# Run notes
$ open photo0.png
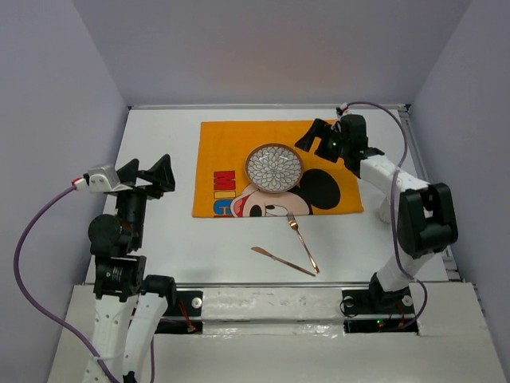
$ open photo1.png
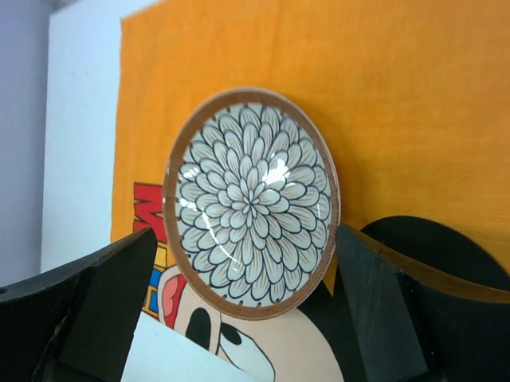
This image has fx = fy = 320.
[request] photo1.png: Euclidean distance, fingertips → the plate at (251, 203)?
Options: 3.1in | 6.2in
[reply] 6.2in
